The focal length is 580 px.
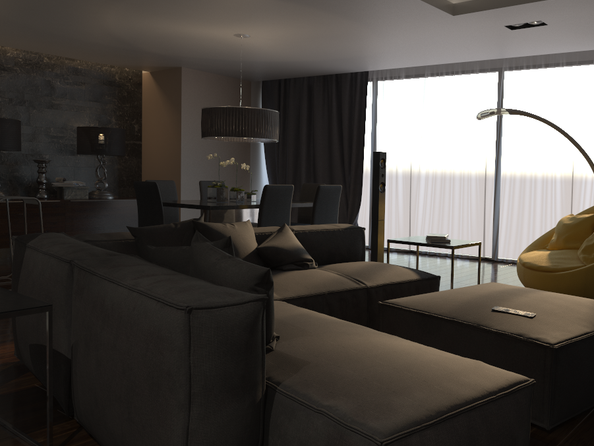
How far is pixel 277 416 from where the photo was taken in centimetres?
183

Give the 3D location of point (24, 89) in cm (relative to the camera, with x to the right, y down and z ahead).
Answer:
(-339, -168, 771)

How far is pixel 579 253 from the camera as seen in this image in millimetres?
4419

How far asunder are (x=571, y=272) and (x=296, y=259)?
2105 mm

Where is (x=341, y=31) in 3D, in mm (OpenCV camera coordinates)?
(443, -1914, 5756)

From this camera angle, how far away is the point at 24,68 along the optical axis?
769 cm

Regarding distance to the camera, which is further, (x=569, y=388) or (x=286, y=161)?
(x=286, y=161)

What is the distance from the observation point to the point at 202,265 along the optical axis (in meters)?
2.23

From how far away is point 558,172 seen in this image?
6.69 metres

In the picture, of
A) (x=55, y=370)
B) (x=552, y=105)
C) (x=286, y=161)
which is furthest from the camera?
(x=286, y=161)

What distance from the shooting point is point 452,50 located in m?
6.30

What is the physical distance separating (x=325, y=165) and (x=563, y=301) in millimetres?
6061

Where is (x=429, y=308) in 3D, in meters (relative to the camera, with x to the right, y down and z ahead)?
(0.67, 0.43, 2.89)

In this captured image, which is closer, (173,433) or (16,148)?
(173,433)

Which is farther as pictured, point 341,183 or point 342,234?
point 341,183

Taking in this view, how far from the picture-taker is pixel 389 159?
8.20m

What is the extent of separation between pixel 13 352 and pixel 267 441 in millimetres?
2286

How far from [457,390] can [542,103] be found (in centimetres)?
597

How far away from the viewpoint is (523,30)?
5313mm

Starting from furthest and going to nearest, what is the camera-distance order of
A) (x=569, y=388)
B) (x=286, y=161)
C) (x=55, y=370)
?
(x=286, y=161), (x=55, y=370), (x=569, y=388)

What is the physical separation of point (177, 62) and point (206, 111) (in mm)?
2205

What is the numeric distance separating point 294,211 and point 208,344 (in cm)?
728

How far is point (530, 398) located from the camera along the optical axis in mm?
1858
